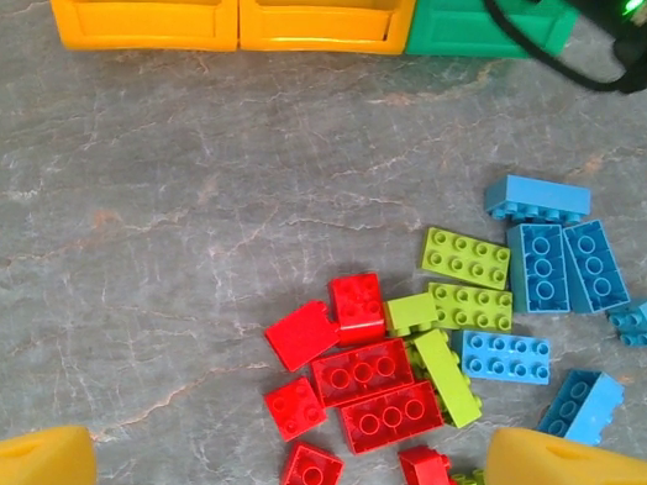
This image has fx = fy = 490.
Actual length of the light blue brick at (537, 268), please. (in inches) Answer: 2.5 in.
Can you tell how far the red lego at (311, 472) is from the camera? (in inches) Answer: 12.4 in.
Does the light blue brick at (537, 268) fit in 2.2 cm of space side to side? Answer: No.
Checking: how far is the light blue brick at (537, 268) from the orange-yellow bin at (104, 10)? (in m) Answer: 0.351 m.
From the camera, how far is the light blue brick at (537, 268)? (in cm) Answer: 35.4 cm.
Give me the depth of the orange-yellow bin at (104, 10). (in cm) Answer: 31.9 cm.
